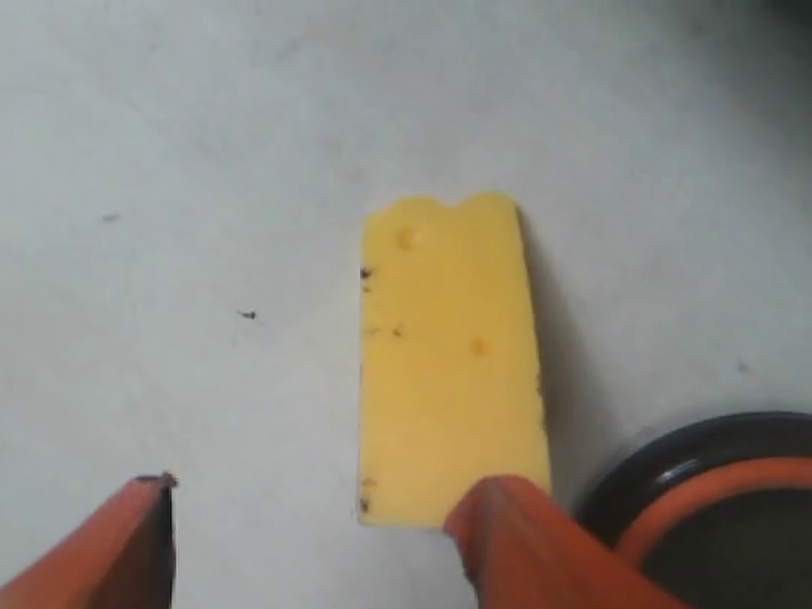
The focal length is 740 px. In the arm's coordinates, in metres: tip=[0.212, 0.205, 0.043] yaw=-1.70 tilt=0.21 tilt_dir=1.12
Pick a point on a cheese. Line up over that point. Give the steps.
Cheese: pixel (451, 406)
Going straight down, the gripper lands at: (344, 490)
Offset right in the image ≈ 0.017 m
Offset up in the image ≈ 0.014 m
Image right, in the arm's axes = (cos(yaw), sin(yaw)) = (cos(-1.70), sin(-1.70)) = (-0.129, -0.992)
Image up, in the arm's axes = (-sin(yaw), cos(yaw)) = (0.992, -0.129)
Move = offset right × image right + offset up × image up = 0.017 × (-0.129, -0.992) + 0.014 × (0.992, -0.129) = (0.012, -0.019) m
New position = tip + move = (0.212, 0.205) + (0.012, -0.019) = (0.224, 0.186) m
Distance to move = √(0.012² + (-0.019)²) = 0.022 m
Lined up already (within 0.02 m)? 0.022 ≥ 0.02, so no
